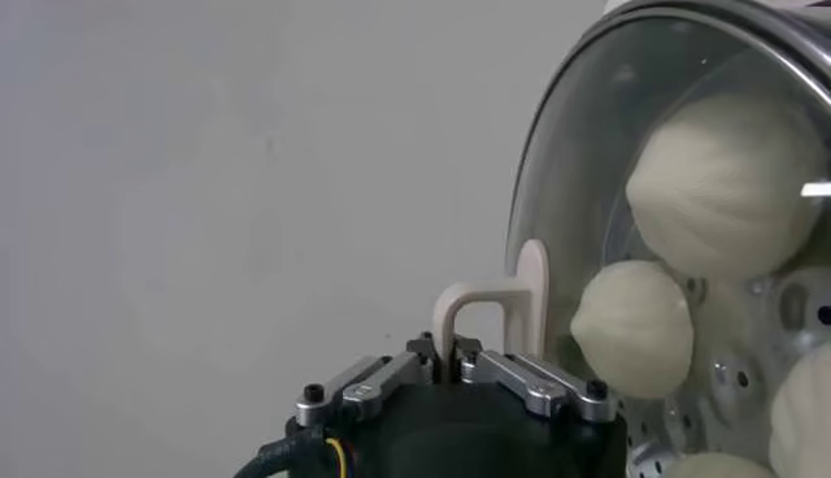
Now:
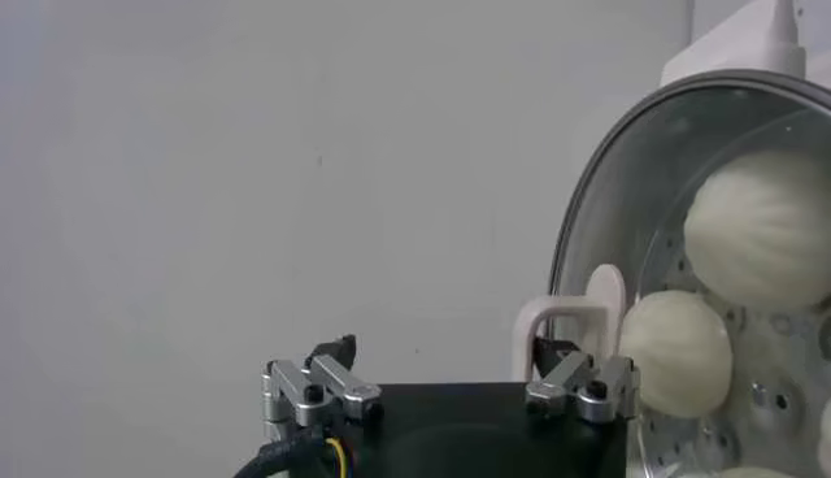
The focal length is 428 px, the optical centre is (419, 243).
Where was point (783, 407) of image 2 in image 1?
[744, 384]
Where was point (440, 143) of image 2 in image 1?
[398, 115]
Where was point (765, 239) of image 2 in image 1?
[714, 200]
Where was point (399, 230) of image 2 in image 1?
[360, 211]
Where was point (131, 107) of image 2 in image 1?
[62, 97]
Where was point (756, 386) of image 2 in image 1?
[717, 363]
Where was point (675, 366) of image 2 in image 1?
[632, 345]
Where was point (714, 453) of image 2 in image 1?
[679, 434]
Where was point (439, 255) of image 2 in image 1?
[404, 234]
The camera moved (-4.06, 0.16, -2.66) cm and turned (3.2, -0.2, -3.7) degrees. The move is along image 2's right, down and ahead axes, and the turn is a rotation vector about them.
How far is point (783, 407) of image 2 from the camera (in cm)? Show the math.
Same point in image 1: (744, 384)
Lens distortion: small
Without the rotation = (744, 384) rotated by (-3.2, 0.2, 3.7) degrees = (743, 433)
Shift in x = 743 - 783 = -40 px
Pixels from centre = 743 - 419 = 324 px
Depth = (focal length * move right - pixels from centre * move ahead) / shift = (428 * (-4.06) - 324 * (-2.66)) / (-40) = (-1737.68 - (-861.84)) / (-40) = -875.84 / (-40) = 21.9 cm
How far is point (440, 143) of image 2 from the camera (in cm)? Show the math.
Same point in image 1: (398, 115)
Lens distortion: small
Without the rotation = (398, 115) rotated by (-3.2, 0.2, 3.7) degrees = (407, 140)
Shift in x = 407 - 440 = -33 px
Pixels from centre = 407 - 419 = -12 px
Depth = (focal length * move right - pixels from centre * move ahead) / shift = (428 * (-4.06) - (-12) * (-2.66)) / (-33) = (-1737.68 - 31.92) / (-33) = -1769.6 / (-33) = 53.6 cm
